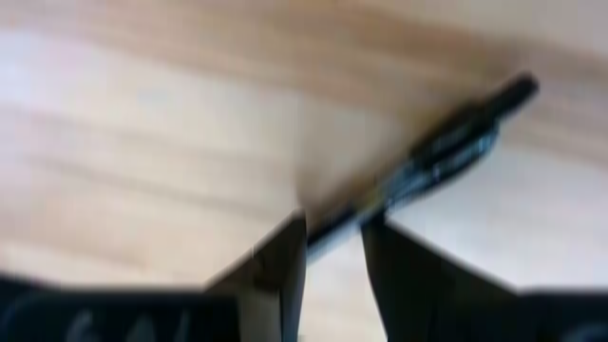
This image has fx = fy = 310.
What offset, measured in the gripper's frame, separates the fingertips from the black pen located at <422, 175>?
Right by 0.025 meters, up by 0.022 meters and back by 0.009 meters
